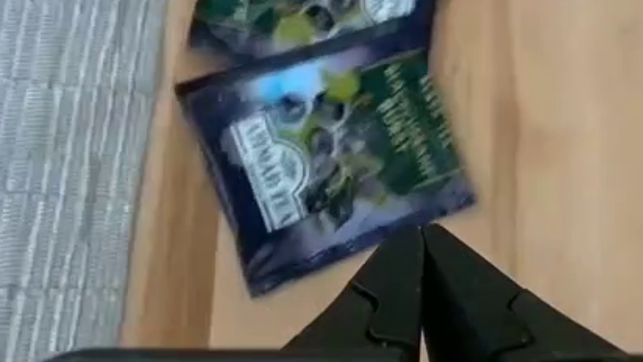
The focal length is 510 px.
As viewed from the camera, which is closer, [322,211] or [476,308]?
[476,308]

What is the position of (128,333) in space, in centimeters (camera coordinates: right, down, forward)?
(-5.2, 4.1, 14.6)

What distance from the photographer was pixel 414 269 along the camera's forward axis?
3.16 inches

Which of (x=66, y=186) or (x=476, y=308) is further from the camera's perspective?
(x=66, y=186)

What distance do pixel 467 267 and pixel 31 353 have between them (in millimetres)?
119

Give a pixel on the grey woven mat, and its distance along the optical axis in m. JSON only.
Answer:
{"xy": [5, 111], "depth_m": 0.147}

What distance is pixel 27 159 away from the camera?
0.147 meters

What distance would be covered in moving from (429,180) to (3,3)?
135 millimetres

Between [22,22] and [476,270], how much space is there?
0.143 metres

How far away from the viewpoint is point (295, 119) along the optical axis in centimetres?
16.0

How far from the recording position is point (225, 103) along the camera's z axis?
0.157 meters

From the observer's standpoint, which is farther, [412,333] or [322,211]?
[322,211]

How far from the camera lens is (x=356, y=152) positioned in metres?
0.162

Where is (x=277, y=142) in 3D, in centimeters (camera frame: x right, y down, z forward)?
(-1.3, -1.2, 15.8)

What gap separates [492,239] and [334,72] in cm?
7.8

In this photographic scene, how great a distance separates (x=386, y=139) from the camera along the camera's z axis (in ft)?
0.541

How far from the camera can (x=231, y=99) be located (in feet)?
0.516

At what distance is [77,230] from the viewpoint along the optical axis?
0.147 metres
